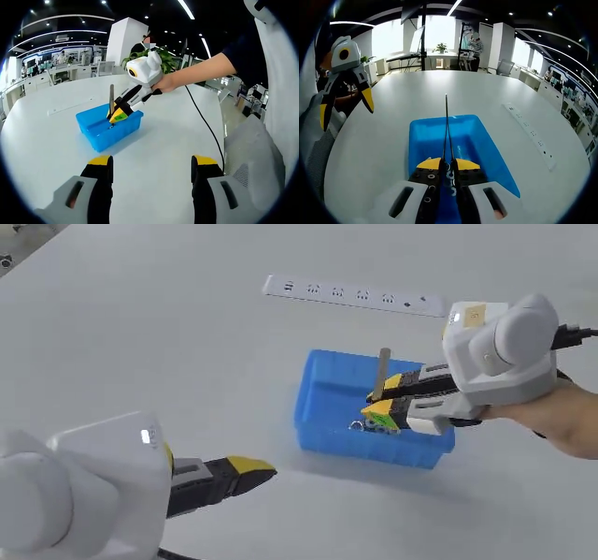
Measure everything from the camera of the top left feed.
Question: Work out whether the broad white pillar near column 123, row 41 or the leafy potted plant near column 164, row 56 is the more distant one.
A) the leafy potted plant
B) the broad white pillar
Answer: B

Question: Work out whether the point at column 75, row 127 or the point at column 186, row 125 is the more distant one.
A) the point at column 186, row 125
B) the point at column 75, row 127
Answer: A

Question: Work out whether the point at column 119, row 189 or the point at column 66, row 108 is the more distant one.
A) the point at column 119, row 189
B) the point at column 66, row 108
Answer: B

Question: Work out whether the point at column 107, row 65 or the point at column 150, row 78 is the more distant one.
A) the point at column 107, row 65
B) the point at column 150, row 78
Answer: A

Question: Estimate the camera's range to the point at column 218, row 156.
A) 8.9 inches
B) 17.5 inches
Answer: A

